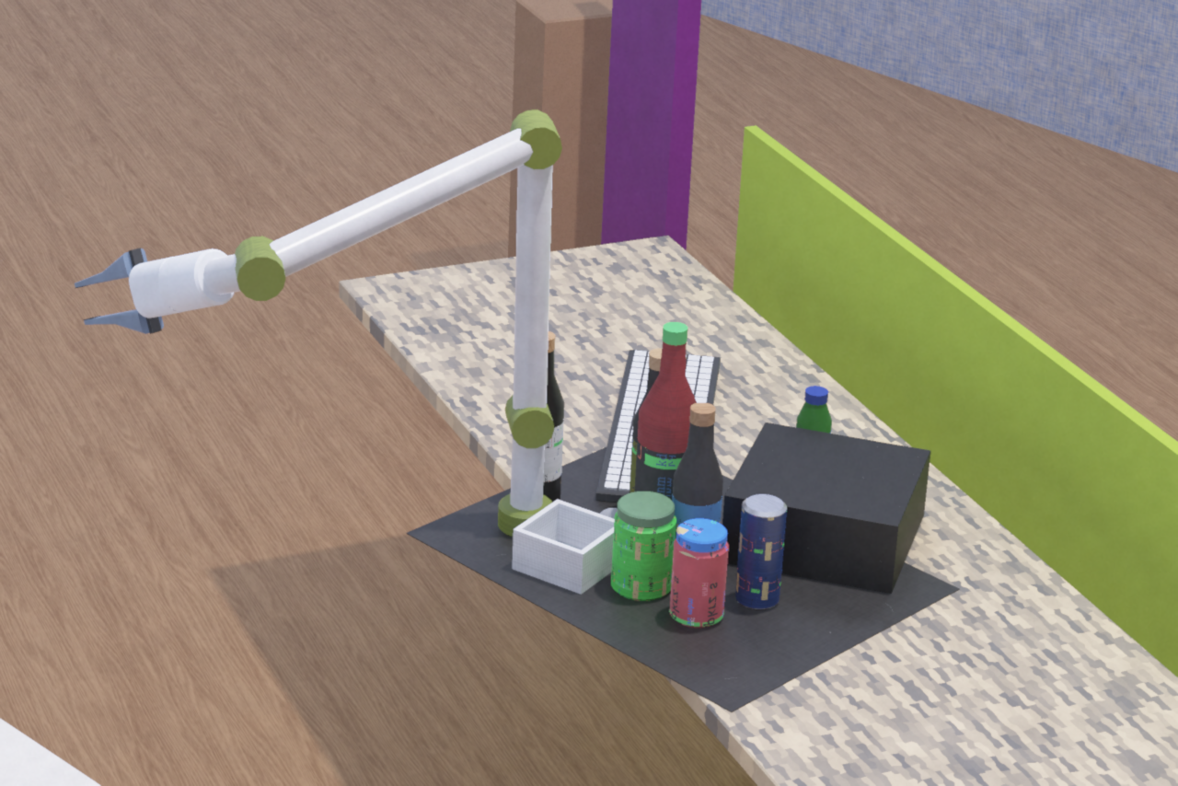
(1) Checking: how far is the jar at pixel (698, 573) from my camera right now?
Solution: About 3.28 meters.
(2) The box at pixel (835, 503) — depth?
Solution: About 3.41 meters.
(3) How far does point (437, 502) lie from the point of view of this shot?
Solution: About 4.90 meters.
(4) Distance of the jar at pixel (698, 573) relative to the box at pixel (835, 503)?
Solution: About 0.23 meters.
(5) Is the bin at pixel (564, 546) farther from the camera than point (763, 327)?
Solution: Nope.
